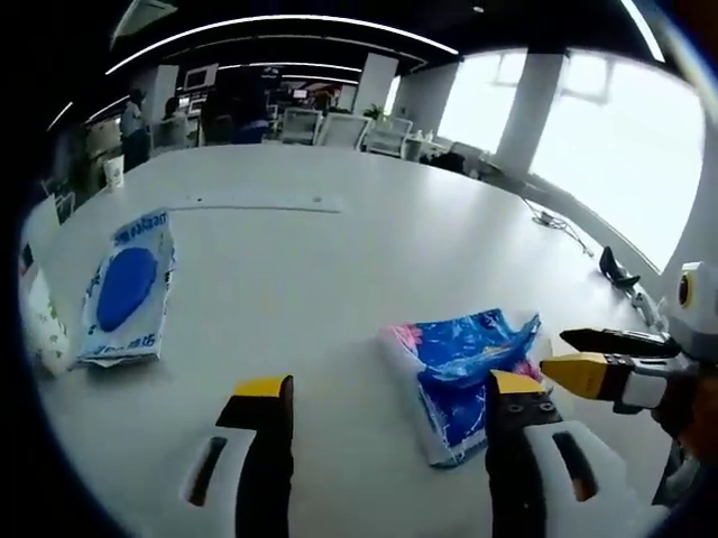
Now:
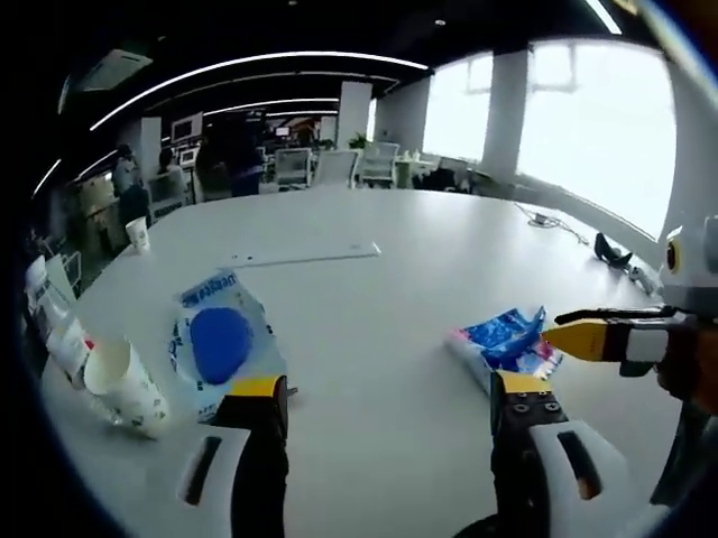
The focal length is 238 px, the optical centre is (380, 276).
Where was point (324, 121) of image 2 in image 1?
[344, 90]
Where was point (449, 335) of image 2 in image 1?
[385, 331]
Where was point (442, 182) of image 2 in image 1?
[450, 165]
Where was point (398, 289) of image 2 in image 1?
[345, 254]
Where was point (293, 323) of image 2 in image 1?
[202, 275]
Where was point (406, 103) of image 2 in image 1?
[430, 85]
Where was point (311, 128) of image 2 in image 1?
[329, 95]
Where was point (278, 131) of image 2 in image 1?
[296, 93]
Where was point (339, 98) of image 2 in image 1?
[362, 69]
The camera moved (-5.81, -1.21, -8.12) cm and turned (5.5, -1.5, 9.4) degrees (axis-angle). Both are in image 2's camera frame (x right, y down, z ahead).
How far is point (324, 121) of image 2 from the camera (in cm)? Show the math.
Match in image 1: (344, 90)
Lens distortion: too large to triangulate
Depth by eye ≈ 461.8 cm
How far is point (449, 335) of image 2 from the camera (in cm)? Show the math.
Match in image 1: (385, 331)
Lens distortion: small
Corrected for the turn = (385, 331) rotated by (-5.5, 1.5, -9.4) degrees = (403, 354)
Parallax in x = 403 − 449 = -46 px
Pixels from centre = 403 − 380 = 23 px
Depth = (focal length × move right − pixels from centre × move ahead) ÷ parallax = (238 × (-5.81) − 23 × (-8.12)) ÷ (-46) = (-1382.78 − (-186.76)) ÷ (-46) = -1196.02 ÷ (-46) = 26.0 cm
